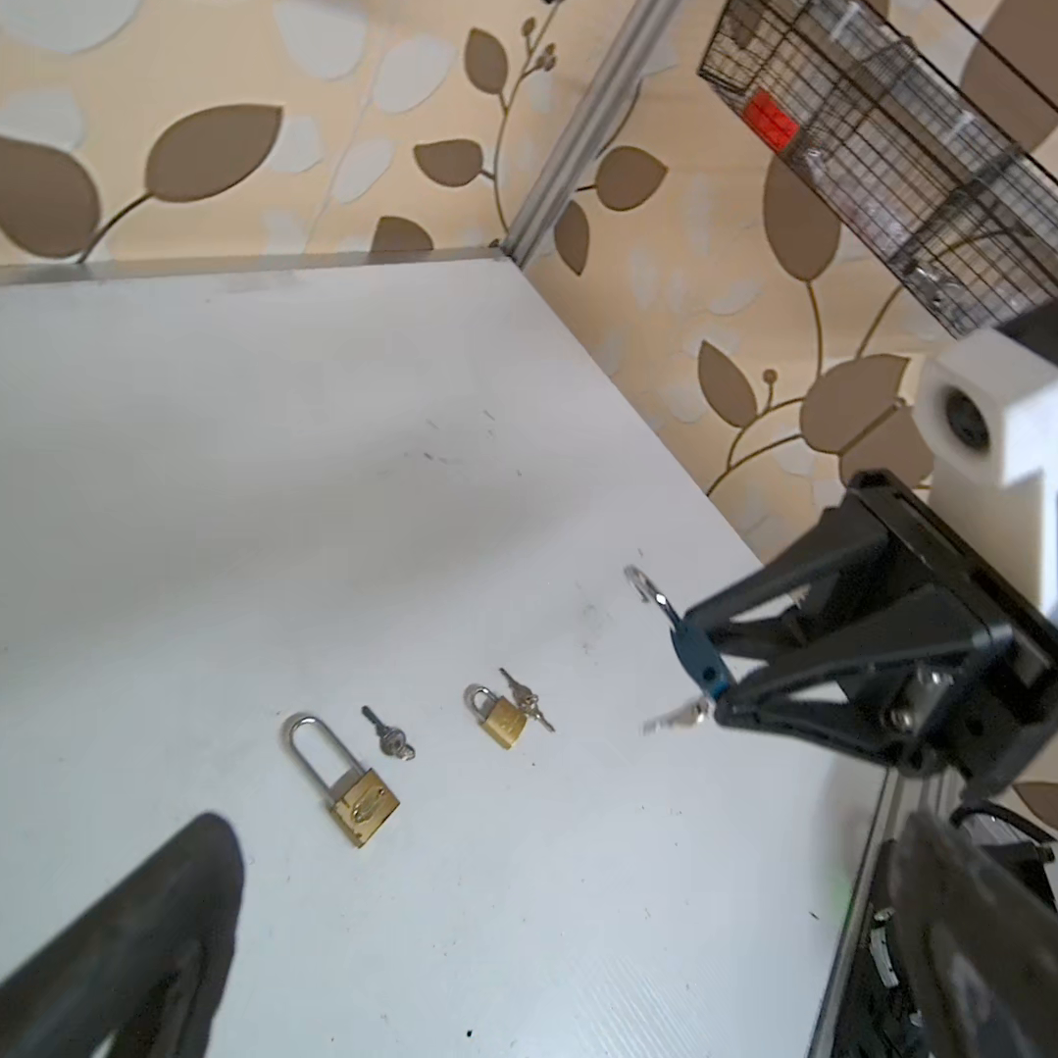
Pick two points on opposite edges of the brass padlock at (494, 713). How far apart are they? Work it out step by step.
True span ~ 4.7 cm
Edges: (466, 689), (520, 735)
Span in pixels = sqrt((520 - 466)**2 + (735 - 689)**2) = 71 px
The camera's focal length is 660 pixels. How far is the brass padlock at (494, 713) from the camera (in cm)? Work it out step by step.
Distance = focal length * true span / span in pixels = 660 * 4.7 / 71 = 43.7 cm
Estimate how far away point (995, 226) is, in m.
0.60
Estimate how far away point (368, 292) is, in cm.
65.4
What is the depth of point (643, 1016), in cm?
39.2
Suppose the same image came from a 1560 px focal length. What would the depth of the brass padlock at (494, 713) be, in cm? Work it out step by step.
Distance = focal length * true span / span in pixels = 1560 * 4.7 / 71 = 103.3 cm
